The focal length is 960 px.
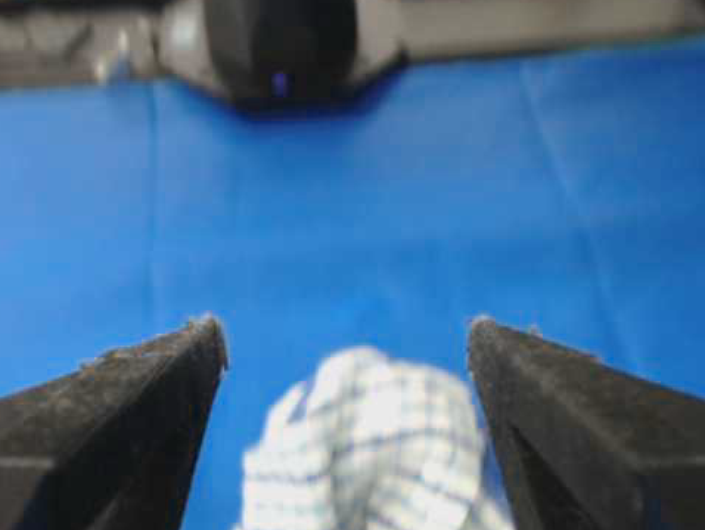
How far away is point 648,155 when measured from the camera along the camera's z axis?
70.2 cm

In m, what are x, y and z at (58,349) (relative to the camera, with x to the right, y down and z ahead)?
(-0.178, 0.051, 0.577)

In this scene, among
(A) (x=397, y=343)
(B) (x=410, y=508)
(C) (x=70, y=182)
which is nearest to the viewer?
(B) (x=410, y=508)

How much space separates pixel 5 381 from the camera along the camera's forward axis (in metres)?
0.56

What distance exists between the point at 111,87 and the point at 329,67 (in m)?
0.18

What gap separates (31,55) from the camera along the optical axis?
0.85 metres

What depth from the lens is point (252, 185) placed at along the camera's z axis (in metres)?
0.69

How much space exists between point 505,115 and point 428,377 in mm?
345

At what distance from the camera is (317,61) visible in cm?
77.7

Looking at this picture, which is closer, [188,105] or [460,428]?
[460,428]

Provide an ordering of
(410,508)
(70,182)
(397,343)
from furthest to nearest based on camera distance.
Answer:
(70,182) → (397,343) → (410,508)

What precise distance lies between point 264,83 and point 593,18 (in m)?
0.32

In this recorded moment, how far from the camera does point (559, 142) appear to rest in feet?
2.36

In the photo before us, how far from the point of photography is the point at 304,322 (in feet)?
1.93

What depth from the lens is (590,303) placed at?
59.0cm

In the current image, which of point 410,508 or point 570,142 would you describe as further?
point 570,142

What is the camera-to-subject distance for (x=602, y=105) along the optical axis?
751mm

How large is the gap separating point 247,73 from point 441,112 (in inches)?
6.27

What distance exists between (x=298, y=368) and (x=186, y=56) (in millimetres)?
350

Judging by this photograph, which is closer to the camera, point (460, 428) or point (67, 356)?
point (460, 428)

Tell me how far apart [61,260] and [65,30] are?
1.064 feet

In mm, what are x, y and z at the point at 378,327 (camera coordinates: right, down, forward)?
(16, 38, 582)

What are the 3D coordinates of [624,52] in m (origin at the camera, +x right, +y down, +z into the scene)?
(0.228, -0.178, 0.811)
